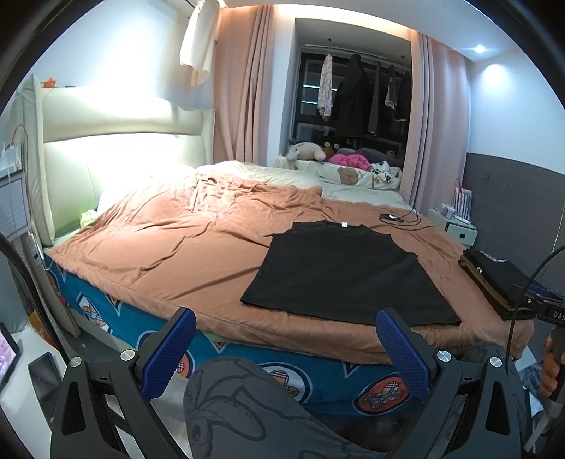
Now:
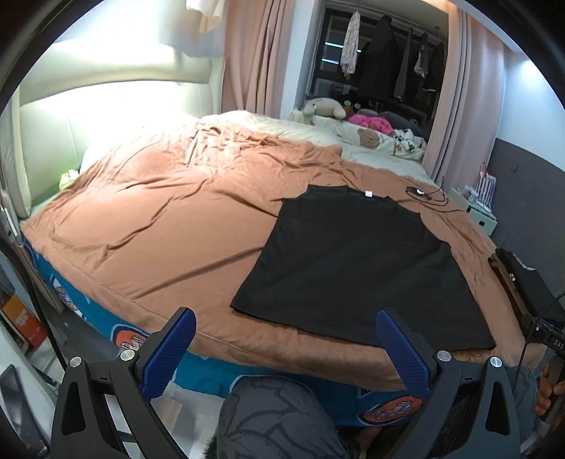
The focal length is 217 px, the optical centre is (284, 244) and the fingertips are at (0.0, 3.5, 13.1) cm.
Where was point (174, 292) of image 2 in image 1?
[197, 295]
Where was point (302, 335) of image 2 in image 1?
[290, 315]
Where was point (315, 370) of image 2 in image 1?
[302, 343]
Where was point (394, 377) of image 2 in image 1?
[367, 346]
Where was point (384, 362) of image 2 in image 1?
[355, 333]
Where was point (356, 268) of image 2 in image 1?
[330, 276]
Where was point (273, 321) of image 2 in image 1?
[270, 308]
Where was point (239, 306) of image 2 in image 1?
[247, 300]
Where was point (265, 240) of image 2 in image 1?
[260, 262]
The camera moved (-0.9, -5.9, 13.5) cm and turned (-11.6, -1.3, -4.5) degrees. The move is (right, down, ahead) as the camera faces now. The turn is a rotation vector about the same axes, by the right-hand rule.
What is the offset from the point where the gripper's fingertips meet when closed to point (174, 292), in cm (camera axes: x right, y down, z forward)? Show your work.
Match in image 1: (197, 295)
Lens distortion: noticeable, but triangulation still works here
With the camera's turn undone = (197, 295) rotated by (11.6, 1.3, 4.5) degrees = (203, 243)
Shift in y = 243 - 292 = -49 px
Pixels from centre = 243 - 244 = -1 px
Depth = (focal length × move down - pixels from centre × move ahead) / shift = (217 × (-5.9) - (-1) × 13.5) / (-49) = (-1280.3 - (-13.5)) / (-49) = -1266.8 / (-49) = 25.9 cm
Right of the camera ≈ -14.8 cm
Down from the camera ≈ 6.4 cm
Offset = (right, down, depth) - fingertips = (-14.8, 6.4, 25.9) - (0.0, 3.5, 13.1) = (-14.8, 2.9, 12.8) cm
Between the fingers? no
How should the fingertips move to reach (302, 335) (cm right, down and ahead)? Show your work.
Match in image 1: (290, 315)
Lens distortion: small
With the camera's turn undone = (290, 315) rotated by (11.6, 1.3, 4.5) degrees = (291, 269)
Shift in y = 269 - 335 = -66 px
Pixels from centre = 269 - 244 = 25 px
Depth = (focal length × move down - pixels from centre × move ahead) / shift = (217 × (-5.9) - 25 × 13.5) / (-66) = (-1280.3 - 337.5) / (-66) = -1617.8 / (-66) = 24.5 cm
Right of the camera ≈ 2.2 cm
Down from the camera ≈ 10.9 cm
Offset = (right, down, depth) - fingertips = (2.2, 10.9, 24.5) - (0.0, 3.5, 13.1) = (2.2, 7.4, 11.4) cm
Between the fingers? no
